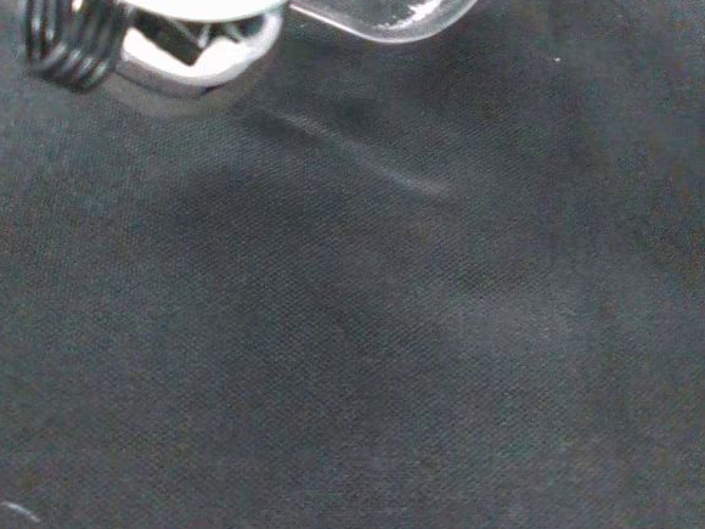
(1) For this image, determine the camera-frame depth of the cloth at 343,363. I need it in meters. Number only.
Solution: 0.129
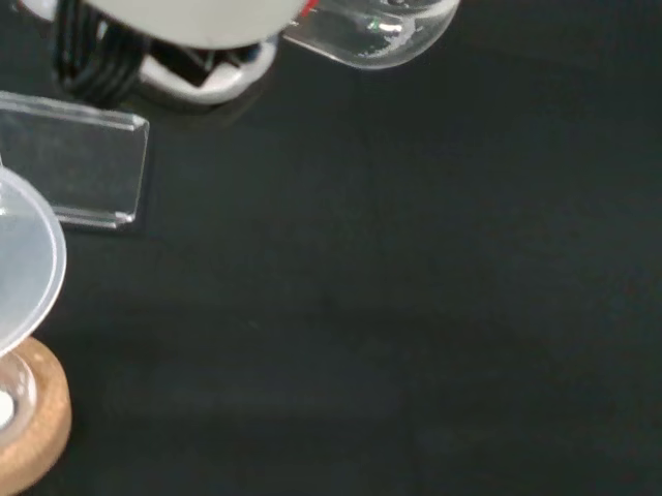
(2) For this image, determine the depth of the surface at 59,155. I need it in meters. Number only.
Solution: 0.448
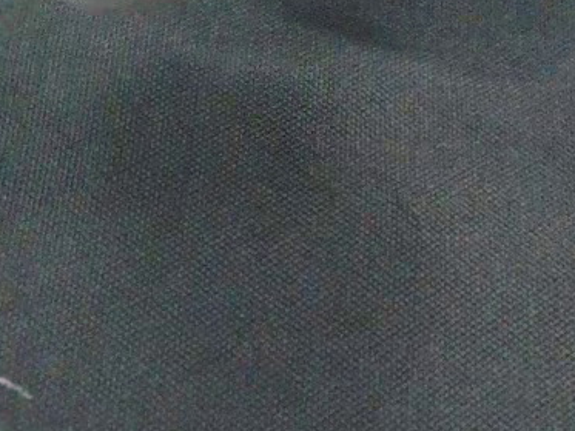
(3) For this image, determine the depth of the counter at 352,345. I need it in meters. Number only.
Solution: 0.127
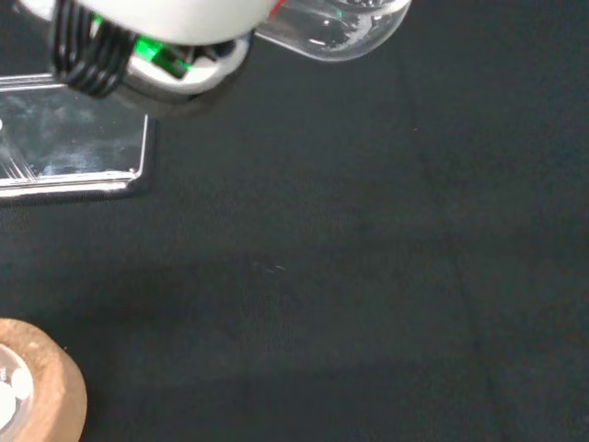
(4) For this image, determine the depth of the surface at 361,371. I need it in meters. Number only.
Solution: 0.284
